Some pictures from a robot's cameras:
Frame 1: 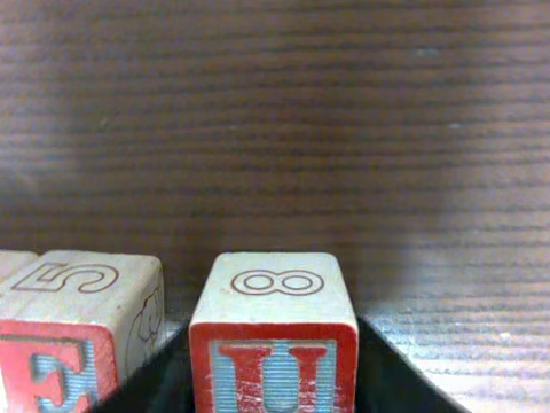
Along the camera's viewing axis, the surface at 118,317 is 2.8 inches out.
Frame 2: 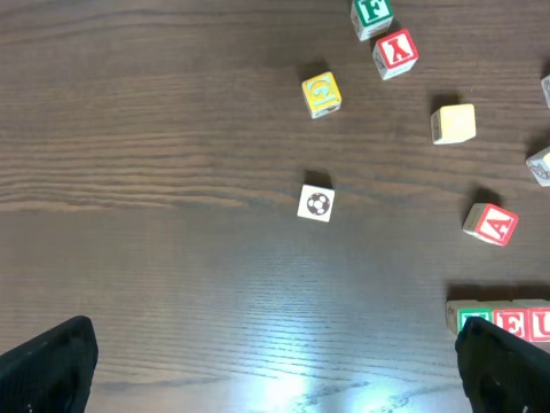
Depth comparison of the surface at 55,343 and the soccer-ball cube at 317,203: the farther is the soccer-ball cube at 317,203.
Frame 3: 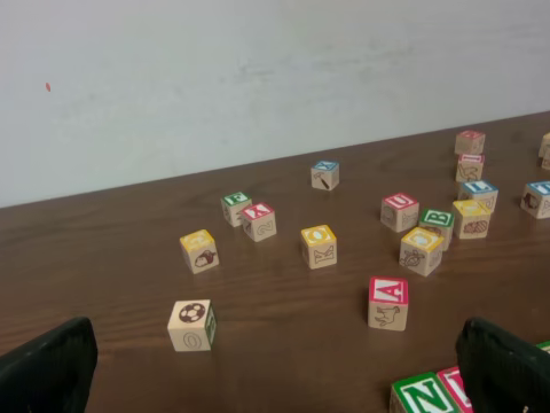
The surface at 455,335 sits 11.6 inches from the camera.
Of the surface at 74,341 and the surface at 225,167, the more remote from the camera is the surface at 225,167.
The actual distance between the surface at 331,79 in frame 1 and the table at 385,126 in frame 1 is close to 0.6 inches.
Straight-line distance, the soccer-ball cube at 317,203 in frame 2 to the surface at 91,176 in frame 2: 10.0 inches.
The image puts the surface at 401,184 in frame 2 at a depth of 14.7 inches.
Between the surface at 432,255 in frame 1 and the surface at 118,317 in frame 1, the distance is 2.9 inches.
